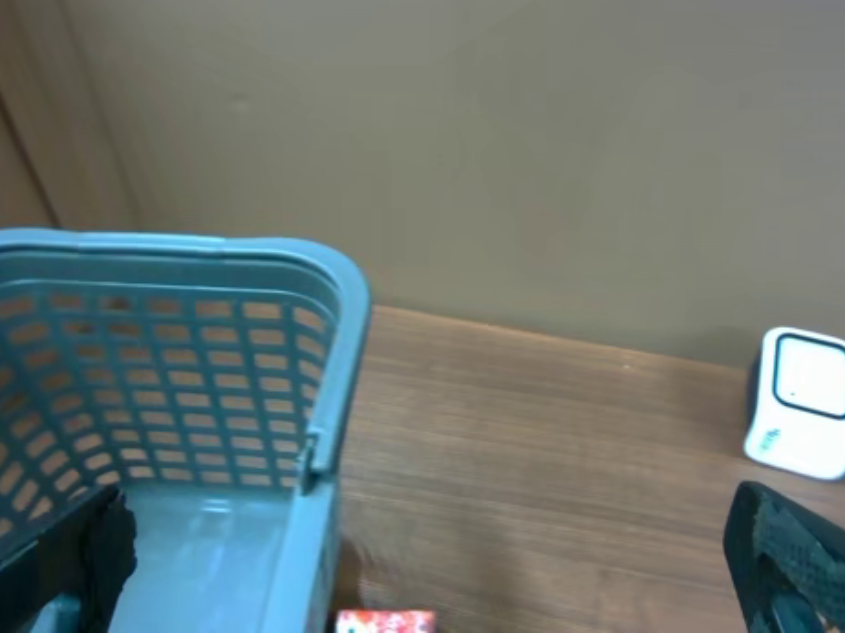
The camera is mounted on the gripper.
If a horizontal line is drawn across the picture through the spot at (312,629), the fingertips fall above it.
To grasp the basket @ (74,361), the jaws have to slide left.
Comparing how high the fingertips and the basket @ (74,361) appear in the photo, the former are lower.
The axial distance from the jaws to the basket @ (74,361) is 11.9 in.
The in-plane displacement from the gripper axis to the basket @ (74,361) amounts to 10.4 in to the left and 6.2 in down.
